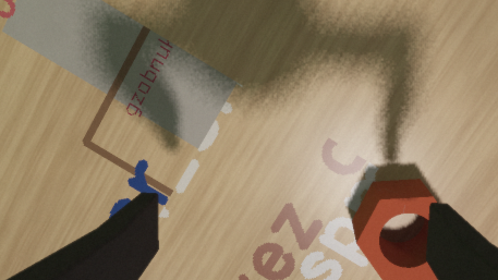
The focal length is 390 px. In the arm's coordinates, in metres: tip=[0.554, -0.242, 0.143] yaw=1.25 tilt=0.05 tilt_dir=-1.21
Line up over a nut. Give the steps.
Nut: at (394, 254)
Going straight down, the gripper lands at: (297, 175)
Error right in the picture ≈ 0.046 m
Error up in the picture ≈ -0.031 m
Picture right, in the arm's axes = (cos(yaw), sin(yaw)) = (cos(1.25), sin(1.25)) = (0.315, 0.949)
Picture up, in the arm's axes = (-sin(yaw), cos(yaw)) = (-0.949, 0.315)
Move = error right × picture right + error up × picture up = 0.046 × (0.315, 0.949) + (-0.031) × (-0.949, 0.315) = (0.044, 0.034) m
New position = tip + move = (0.554, -0.242) + (0.044, 0.034) = (0.598, -0.208) m
Length of the move = √(0.044² + 0.034²) = 0.056 m
Lined up before moving (within 0.02 m)? 0.056 ≥ 0.02, so no
